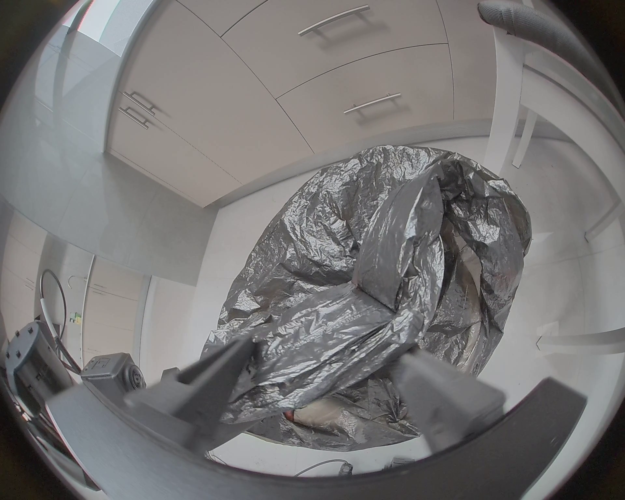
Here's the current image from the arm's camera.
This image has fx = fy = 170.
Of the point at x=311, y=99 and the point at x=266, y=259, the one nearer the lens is the point at x=266, y=259.
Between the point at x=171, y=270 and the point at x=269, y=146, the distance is 31.2 inches.
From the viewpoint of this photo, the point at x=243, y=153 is 21.3 inches away.
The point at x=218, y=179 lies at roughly 26.7 inches from the camera.
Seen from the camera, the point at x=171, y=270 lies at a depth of 28.8 inches.
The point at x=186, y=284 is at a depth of 31.6 inches.
